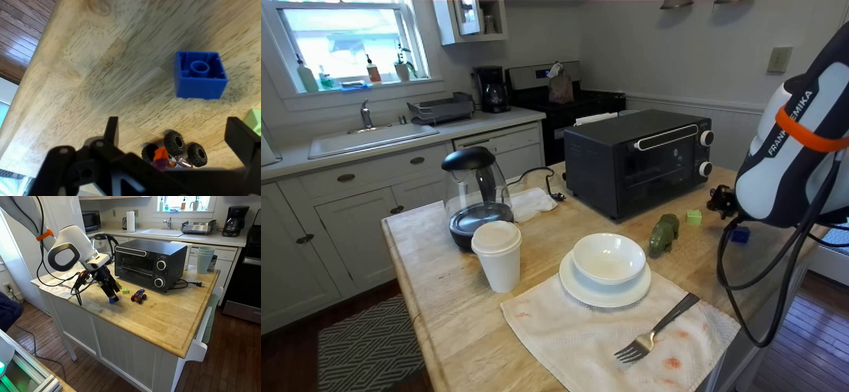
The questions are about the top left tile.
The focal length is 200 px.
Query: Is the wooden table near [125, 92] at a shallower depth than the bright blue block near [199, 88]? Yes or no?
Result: No
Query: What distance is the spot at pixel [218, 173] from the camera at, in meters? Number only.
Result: 0.092
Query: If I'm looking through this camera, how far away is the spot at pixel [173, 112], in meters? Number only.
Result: 0.211
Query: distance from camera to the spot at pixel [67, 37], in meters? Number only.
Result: 0.155
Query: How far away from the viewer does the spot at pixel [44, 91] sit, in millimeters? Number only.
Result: 204
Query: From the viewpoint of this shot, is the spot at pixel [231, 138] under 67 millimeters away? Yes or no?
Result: No
